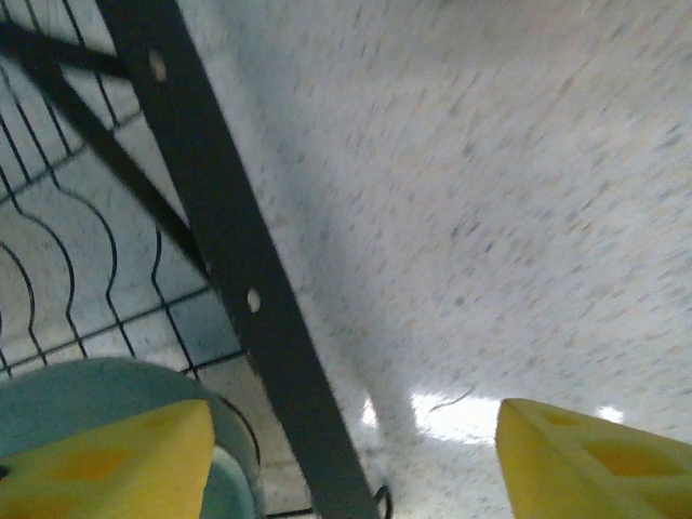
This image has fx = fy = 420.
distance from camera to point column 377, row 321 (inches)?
~8.3 inches
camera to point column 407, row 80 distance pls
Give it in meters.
~0.182 meters
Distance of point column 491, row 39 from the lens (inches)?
~6.6 inches
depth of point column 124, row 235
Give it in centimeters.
~24.9 centimeters
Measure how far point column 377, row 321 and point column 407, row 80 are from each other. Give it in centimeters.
~11.2 centimeters
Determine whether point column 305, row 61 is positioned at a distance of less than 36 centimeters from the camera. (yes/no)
yes
